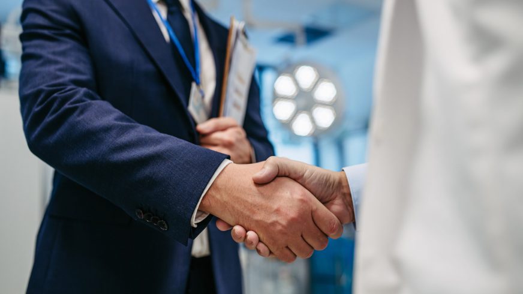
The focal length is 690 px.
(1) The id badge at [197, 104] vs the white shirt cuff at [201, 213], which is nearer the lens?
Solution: white shirt cuff
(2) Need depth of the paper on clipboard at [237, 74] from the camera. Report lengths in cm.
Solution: 133.6
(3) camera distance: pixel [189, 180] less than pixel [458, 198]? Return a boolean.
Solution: False
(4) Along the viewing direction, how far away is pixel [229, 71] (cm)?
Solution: 131.8
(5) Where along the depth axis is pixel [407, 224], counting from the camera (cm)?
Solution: 70.7
